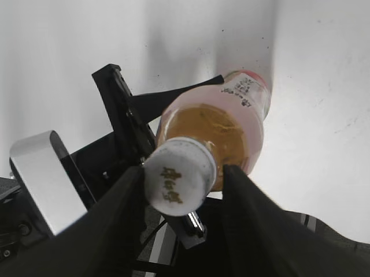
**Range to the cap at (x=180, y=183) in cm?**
10.5 centimetres

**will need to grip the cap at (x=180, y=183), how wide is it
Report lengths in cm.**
2.6 centimetres

